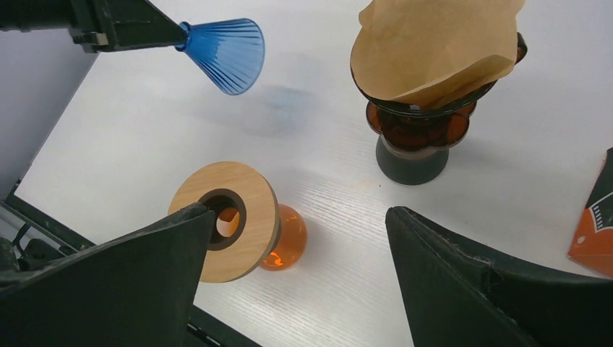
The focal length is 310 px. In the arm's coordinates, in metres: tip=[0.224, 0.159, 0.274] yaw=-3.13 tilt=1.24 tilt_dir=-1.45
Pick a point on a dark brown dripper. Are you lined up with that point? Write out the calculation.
Dark brown dripper: at (416, 126)
Where the gripper would land if lowered vertically: (365, 256)
Offset right in the image ≈ 0.066 m
Offset up in the image ≈ 0.096 m
Image right, in the arm's axes = (cos(yaw), sin(yaw)) = (cos(-3.13), sin(-3.13)) = (-1.000, -0.012)
Image up, in the arm's axes = (-sin(yaw), cos(yaw)) = (0.012, -1.000)
Move = offset right × image right + offset up × image up = 0.066 × (-1.000, -0.012) + 0.096 × (0.012, -1.000) = (-0.065, -0.097) m
Goal = tip + move = (0.224, 0.159) + (-0.065, -0.097) = (0.159, 0.062) m
Distance to move = √((-0.065)² + (-0.097)²) = 0.117 m
Lined up (within 0.02 m)? 0.117 ≥ 0.02, so no
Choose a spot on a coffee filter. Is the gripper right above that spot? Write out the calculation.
Coffee filter: at (434, 47)
Where the gripper would land if lowered vertically: (365, 256)
Offset right in the image ≈ 0.086 m
Offset up in the image ≈ 0.149 m
Image right, in the arm's axes = (cos(yaw), sin(yaw)) = (cos(-3.13), sin(-3.13)) = (-1.000, -0.012)
Image up, in the arm's axes = (-sin(yaw), cos(yaw)) = (0.012, -1.000)
Move = offset right × image right + offset up × image up = 0.086 × (-1.000, -0.012) + 0.149 × (0.012, -1.000) = (-0.084, -0.150) m
Goal = tip + move = (0.224, 0.159) + (-0.084, -0.150) = (0.140, 0.009) m
Distance to move = √((-0.084)² + (-0.150)²) = 0.172 m
Lined up (within 0.02 m)? 0.172 ≥ 0.02, so no
